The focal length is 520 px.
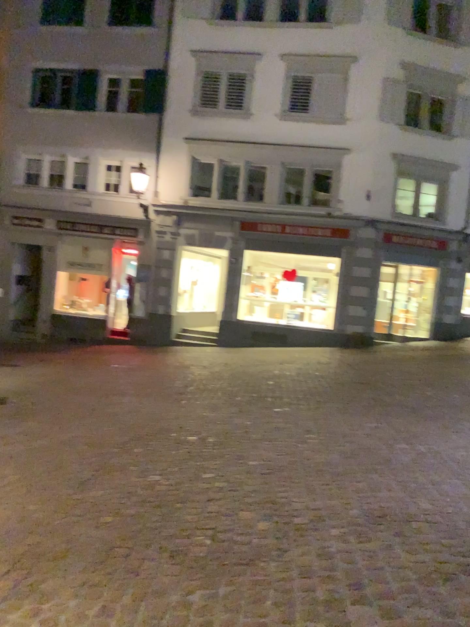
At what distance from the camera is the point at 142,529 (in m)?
2.91

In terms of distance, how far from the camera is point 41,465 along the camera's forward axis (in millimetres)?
4070

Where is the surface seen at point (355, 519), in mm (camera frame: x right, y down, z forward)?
(695, 1223, 2988)

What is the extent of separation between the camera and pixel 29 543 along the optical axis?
276 centimetres

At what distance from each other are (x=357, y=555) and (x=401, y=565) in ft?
0.69

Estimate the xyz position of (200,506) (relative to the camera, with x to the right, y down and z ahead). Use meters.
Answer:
(-0.21, 1.24, 3.22)

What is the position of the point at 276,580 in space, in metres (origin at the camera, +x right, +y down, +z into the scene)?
(0.19, 1.22, 2.32)

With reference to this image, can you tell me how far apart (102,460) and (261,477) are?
1325mm

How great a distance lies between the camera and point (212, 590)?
89.1 inches

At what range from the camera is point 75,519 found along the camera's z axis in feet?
10.1

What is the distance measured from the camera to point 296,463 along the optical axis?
409cm

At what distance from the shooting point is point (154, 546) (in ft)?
8.87

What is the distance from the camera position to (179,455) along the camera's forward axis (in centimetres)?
430

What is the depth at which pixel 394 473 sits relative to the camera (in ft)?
12.5
